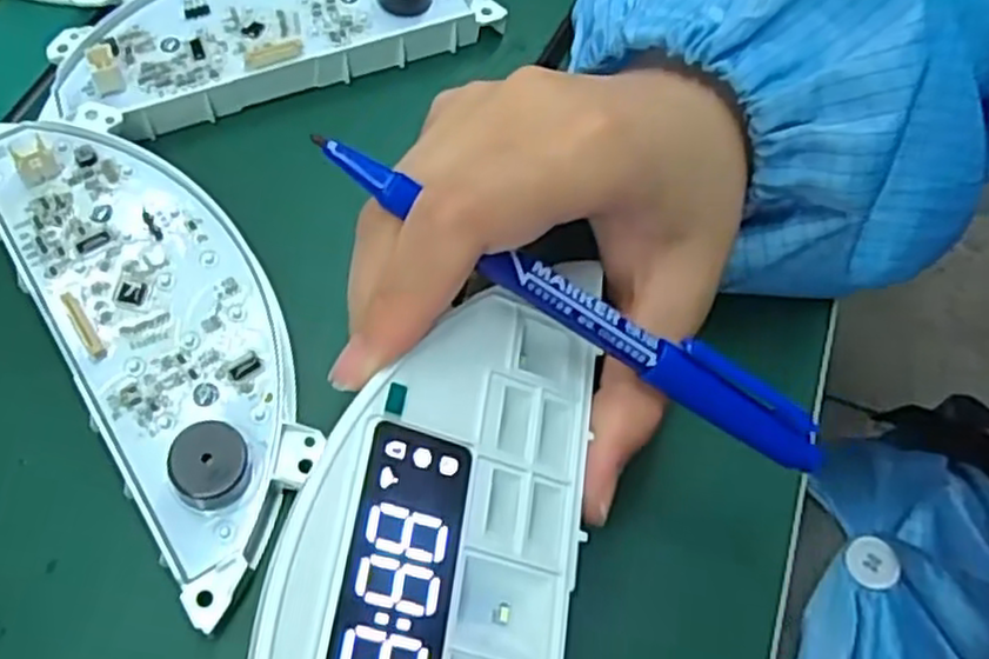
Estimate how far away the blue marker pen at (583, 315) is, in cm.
19.2
